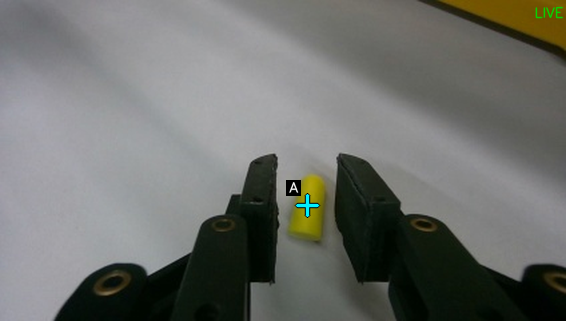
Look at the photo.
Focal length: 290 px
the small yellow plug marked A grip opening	0.012 m
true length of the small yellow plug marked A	0.025 m
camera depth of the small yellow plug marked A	0.110 m
